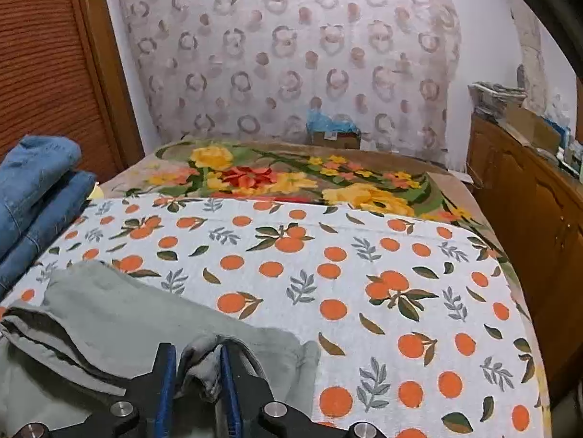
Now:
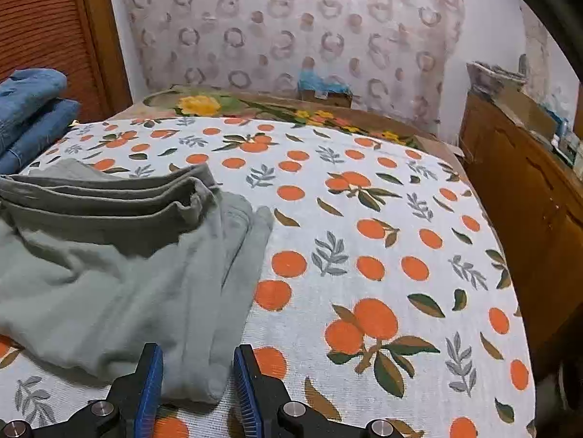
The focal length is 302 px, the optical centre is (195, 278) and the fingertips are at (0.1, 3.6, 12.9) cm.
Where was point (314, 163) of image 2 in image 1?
[352, 263]
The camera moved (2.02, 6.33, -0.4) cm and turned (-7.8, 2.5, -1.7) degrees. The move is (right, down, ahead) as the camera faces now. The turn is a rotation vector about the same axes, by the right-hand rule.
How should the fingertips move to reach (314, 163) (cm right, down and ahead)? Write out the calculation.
Same point in image 1: (352, 263)
Lens distortion: too large to triangulate
Estimated depth ~ 24.7 cm
Right of the camera ~ 11.0 cm
Down from the camera ~ -10.6 cm
From the fingertips = (right, down, depth) - fingertips = (11.0, -10.6, 24.7) - (0.1, 3.6, 12.9) = (10.9, -14.2, 11.8) cm
Would the fingertips close on that exact spot? no
